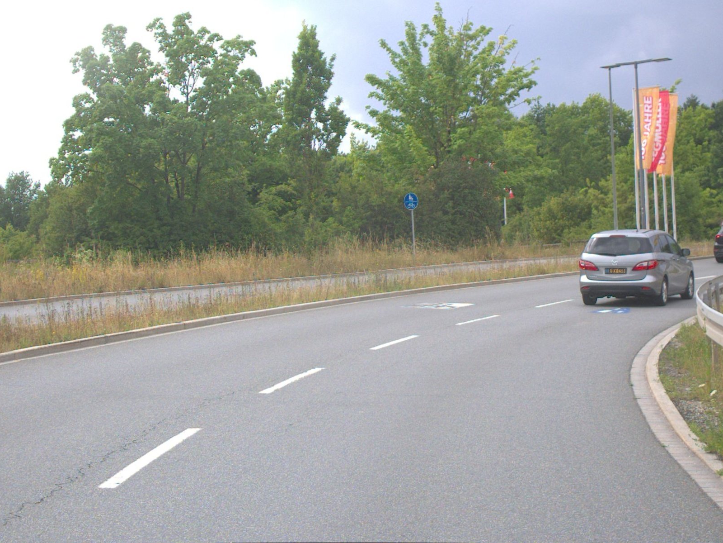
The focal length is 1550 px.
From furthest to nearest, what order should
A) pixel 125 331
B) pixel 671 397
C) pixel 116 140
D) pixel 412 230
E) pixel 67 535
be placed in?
pixel 412 230 → pixel 116 140 → pixel 125 331 → pixel 671 397 → pixel 67 535

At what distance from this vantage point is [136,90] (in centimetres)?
5027

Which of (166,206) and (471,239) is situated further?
(471,239)

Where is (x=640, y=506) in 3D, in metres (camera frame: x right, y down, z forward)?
(1.65, 1.37, 9.18)

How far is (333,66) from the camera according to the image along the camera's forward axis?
4882cm

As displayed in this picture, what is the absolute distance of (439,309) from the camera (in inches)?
1213

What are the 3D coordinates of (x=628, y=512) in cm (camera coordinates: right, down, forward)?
(154, 138, 896)

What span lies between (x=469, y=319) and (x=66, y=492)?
62.8 ft

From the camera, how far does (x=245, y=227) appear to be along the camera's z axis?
178 feet

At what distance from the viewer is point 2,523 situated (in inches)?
328

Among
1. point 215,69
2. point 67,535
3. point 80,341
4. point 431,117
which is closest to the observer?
point 67,535

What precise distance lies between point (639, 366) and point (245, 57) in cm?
3473

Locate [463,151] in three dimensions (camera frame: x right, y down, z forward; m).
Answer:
(4.22, -4.94, 64.31)

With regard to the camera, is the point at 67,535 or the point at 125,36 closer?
the point at 67,535

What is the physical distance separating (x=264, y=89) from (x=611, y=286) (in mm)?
22587

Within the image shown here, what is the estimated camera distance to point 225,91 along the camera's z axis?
51.5m

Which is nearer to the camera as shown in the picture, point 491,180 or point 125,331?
point 125,331

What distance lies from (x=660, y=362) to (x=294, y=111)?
1375 inches

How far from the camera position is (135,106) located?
165ft

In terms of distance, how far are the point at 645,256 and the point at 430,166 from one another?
2839 centimetres

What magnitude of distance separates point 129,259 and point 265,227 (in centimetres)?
1275

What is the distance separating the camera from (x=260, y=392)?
15.6 m

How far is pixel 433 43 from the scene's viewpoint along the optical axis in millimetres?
65583
